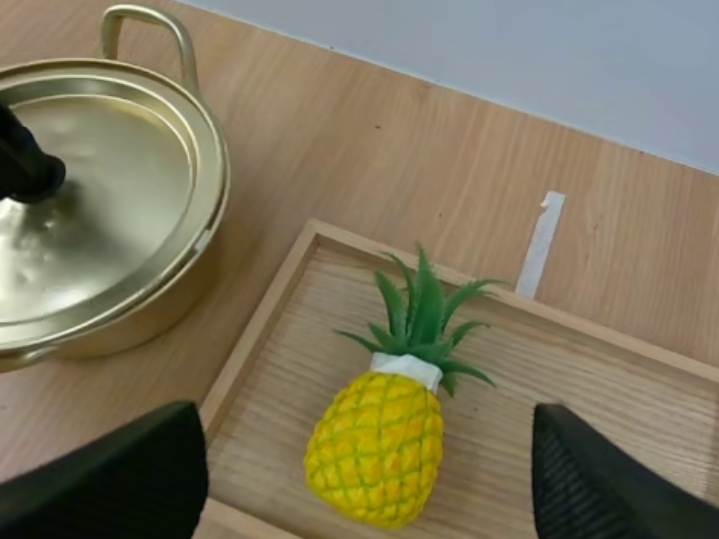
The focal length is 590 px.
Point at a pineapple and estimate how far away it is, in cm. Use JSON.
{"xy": [373, 460], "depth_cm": 23.7}
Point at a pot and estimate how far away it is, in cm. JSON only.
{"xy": [84, 272], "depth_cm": 26.0}
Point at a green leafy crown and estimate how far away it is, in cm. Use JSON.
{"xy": [420, 307], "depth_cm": 27.9}
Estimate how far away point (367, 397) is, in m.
0.25
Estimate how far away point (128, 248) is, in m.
0.27
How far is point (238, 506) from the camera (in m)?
0.28
